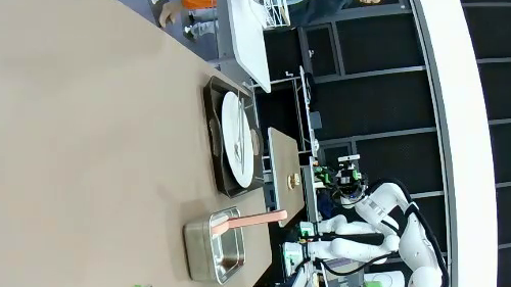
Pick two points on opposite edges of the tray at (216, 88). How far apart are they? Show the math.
True size: about 29.5 cm
Edges: (227, 83), (243, 193)
Size in pixels = sqrt((243 - 227)^2 + (193 - 83)^2) = 111 px
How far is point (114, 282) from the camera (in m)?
0.428
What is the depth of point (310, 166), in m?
4.339
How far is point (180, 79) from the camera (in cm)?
70.0
